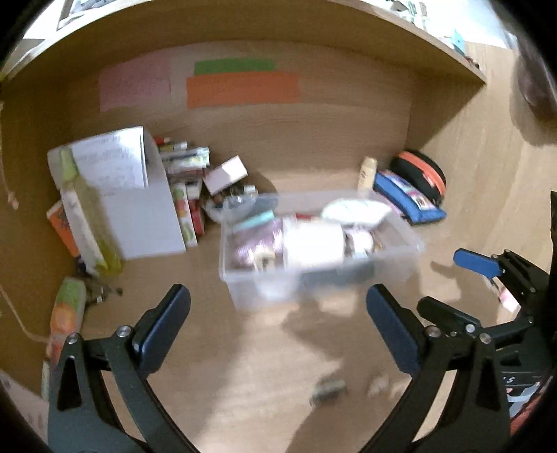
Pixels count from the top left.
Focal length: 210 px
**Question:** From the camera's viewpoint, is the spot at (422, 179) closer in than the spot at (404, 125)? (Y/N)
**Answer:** Y.

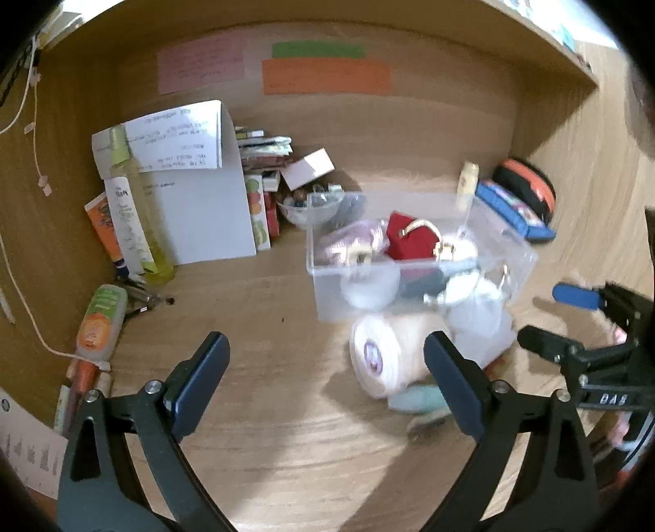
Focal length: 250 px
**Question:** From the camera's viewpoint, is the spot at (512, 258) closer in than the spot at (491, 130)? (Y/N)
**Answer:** Y.

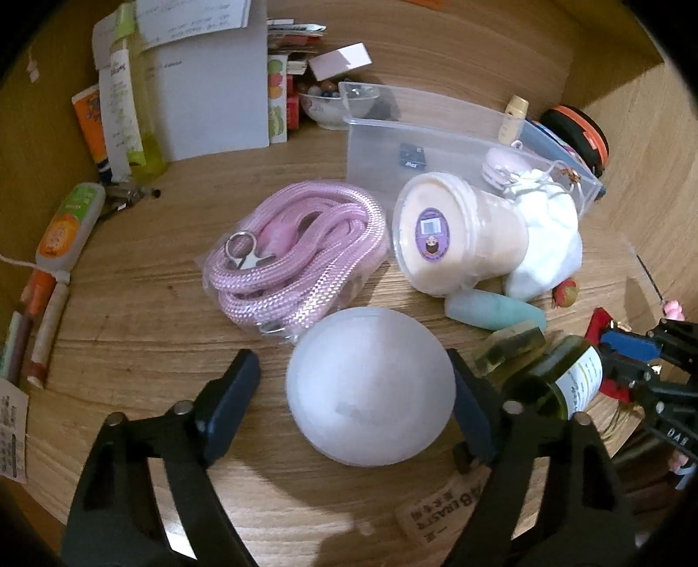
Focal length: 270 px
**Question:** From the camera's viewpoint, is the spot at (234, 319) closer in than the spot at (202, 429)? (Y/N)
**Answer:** N.

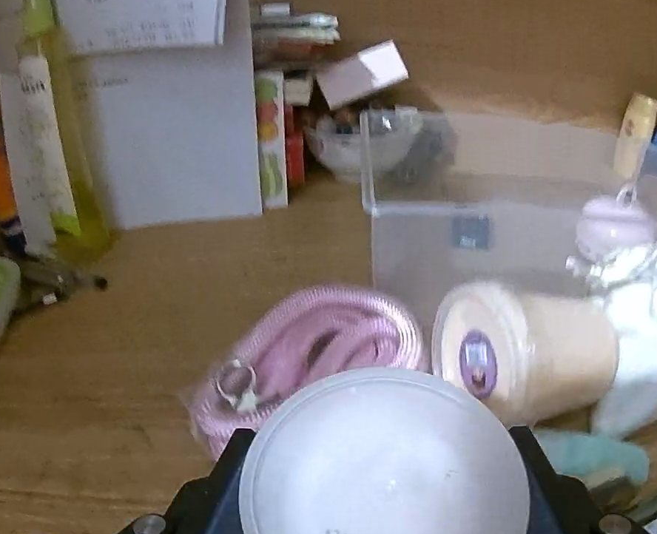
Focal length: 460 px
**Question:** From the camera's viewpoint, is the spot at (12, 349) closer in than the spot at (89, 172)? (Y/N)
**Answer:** Y.

